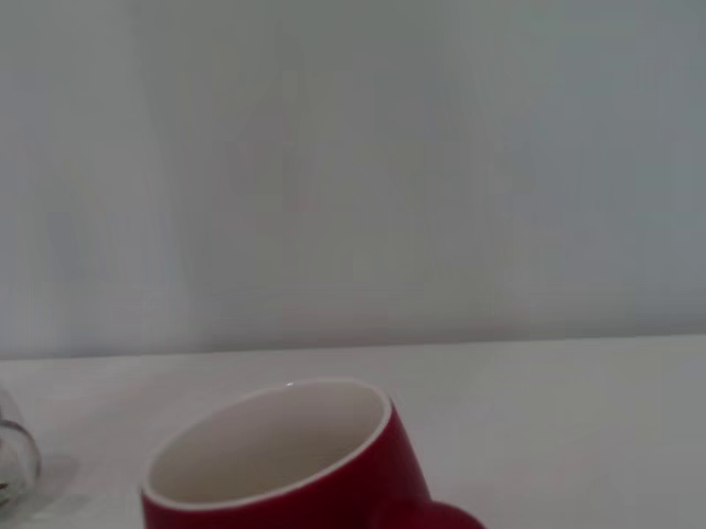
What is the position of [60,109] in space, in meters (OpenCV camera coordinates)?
(-0.243, -0.127, 0.545)

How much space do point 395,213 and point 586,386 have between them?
0.185m

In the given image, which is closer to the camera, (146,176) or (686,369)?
(686,369)

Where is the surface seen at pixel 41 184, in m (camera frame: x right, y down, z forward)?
(-0.276, -0.071, 0.583)

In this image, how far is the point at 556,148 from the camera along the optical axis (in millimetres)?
466

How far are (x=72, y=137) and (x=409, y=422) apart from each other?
1.182 ft

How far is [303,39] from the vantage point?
475mm

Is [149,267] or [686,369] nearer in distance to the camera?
[686,369]

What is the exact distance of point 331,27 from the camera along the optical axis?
0.467 metres

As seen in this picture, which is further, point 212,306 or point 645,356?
point 212,306

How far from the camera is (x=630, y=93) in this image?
1.445 feet

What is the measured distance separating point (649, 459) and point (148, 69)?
430 millimetres

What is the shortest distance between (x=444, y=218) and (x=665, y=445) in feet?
0.721

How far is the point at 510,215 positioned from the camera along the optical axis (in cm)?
49.3

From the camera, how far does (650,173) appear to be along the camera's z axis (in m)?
0.459

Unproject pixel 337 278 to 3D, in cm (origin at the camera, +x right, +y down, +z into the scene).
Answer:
(-1.9, 1.0, 54.5)

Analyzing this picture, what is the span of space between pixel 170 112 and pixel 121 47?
0.190 feet

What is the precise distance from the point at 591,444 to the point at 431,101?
24.9 centimetres

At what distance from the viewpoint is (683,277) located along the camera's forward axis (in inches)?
18.99

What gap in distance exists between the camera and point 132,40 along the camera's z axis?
50.5cm

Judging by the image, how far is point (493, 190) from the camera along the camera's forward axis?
488mm
